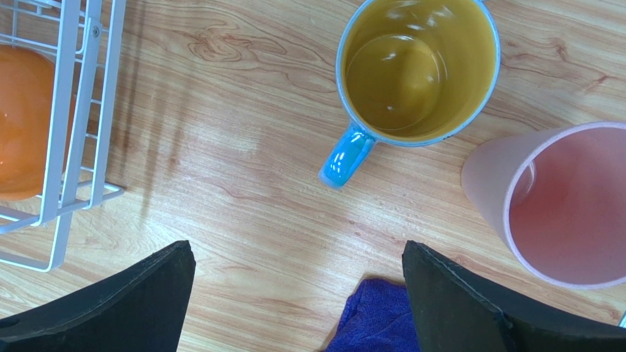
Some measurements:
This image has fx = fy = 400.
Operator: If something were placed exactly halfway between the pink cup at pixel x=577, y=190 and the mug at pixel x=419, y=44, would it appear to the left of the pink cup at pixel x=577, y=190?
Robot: Yes.
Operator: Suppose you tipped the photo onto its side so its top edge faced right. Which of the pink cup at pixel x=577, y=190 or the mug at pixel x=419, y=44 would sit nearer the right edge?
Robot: The mug.
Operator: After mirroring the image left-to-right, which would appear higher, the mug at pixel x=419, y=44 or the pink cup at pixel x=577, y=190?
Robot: The mug.
